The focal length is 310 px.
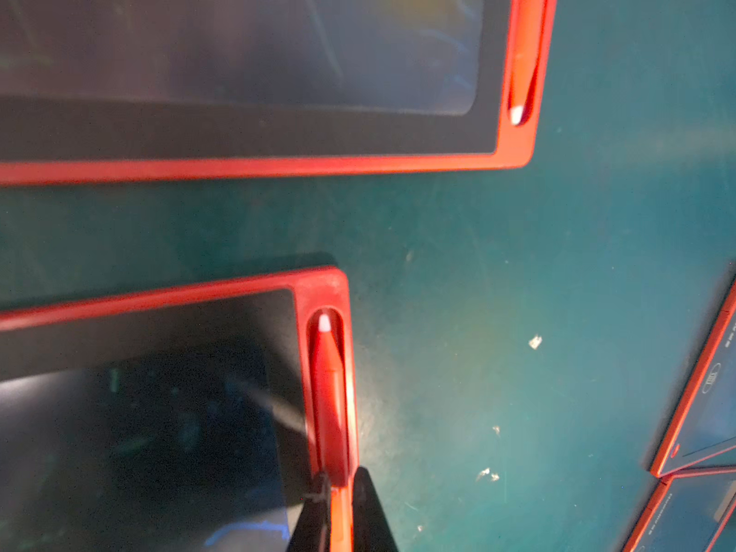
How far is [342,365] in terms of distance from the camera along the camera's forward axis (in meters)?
0.084

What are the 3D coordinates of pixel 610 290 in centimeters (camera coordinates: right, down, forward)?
(10.3, 0.7, 14.3)

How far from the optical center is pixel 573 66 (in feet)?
0.339

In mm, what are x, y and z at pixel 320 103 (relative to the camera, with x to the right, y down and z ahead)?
(-11, -34, 69)

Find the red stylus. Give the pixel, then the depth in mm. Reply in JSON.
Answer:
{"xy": [327, 392], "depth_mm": 81}

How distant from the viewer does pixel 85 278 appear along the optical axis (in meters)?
0.056

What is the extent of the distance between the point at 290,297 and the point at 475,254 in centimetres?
6.1

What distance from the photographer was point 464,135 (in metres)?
0.088

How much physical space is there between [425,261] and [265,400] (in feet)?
0.189

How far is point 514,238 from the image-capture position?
0.357 feet

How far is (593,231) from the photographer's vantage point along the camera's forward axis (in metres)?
0.127

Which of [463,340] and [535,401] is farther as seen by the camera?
[535,401]

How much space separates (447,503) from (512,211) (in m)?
0.110

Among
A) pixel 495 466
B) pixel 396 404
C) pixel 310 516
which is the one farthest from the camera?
pixel 495 466

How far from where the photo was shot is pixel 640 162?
0.130 meters

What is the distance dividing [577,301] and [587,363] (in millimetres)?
35

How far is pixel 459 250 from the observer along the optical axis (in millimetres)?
99

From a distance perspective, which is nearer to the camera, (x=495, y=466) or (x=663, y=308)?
(x=495, y=466)
